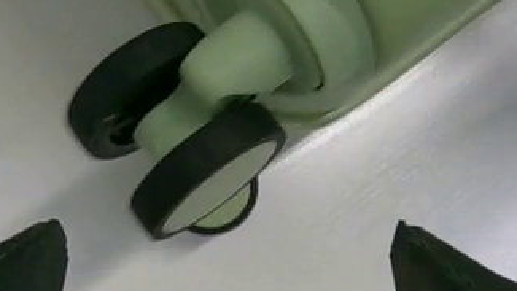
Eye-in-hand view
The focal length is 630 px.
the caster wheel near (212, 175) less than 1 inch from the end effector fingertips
nope
